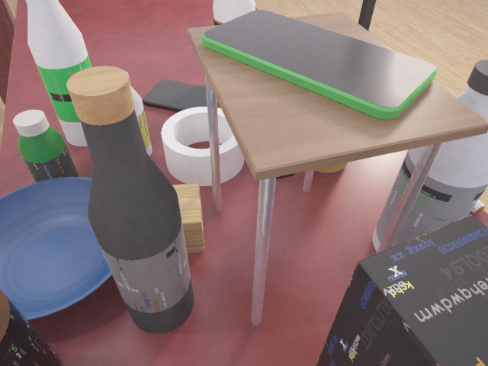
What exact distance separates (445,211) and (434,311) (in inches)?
7.55

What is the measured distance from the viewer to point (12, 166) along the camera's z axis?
0.48 metres

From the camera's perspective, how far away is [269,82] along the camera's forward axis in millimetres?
240

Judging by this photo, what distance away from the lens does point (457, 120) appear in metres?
0.21

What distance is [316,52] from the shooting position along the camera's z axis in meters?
0.25

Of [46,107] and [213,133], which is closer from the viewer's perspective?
[213,133]

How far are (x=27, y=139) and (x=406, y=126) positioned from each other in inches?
14.19

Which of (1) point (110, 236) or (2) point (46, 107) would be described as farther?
(2) point (46, 107)

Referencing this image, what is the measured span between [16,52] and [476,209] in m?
0.81

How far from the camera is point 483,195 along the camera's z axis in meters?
1.32

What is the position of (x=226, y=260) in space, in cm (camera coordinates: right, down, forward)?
(-1.9, 8.0, 38.4)

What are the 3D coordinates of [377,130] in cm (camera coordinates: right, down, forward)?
(7.3, -2.9, 20.4)

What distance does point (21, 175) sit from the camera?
469 mm

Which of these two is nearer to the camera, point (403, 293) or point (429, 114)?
point (403, 293)

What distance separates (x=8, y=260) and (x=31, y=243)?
0.03 m

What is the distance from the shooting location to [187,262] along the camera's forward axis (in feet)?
0.99

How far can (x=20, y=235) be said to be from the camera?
0.39 meters
